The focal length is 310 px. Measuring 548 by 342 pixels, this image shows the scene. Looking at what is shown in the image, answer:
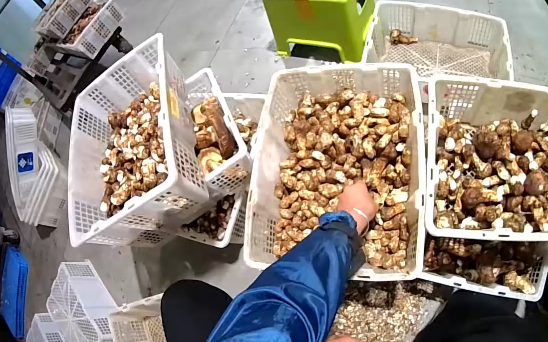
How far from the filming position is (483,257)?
571mm

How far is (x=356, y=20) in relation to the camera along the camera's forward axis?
0.936 metres

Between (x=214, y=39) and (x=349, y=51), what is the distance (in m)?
0.814

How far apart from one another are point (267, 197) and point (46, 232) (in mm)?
1700

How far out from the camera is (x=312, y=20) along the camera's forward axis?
982 millimetres

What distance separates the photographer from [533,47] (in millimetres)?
872

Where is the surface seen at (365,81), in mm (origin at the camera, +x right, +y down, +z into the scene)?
(226, -228, 725)

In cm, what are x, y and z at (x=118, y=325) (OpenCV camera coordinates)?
(-61.7, 57.5, 94.7)

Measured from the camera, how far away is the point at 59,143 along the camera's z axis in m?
1.970

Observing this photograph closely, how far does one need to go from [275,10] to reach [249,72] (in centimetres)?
33.3

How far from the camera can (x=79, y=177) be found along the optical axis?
0.726 m

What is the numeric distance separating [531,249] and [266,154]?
2.309 ft

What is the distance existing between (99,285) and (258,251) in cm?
100.9

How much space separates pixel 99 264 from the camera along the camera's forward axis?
4.358 feet

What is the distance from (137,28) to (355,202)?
88.48 inches

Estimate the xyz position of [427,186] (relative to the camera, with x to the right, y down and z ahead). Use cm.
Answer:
(28.7, 2.9, 52.5)

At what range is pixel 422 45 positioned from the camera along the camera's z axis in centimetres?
103.8

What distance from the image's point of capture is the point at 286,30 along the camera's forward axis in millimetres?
1123
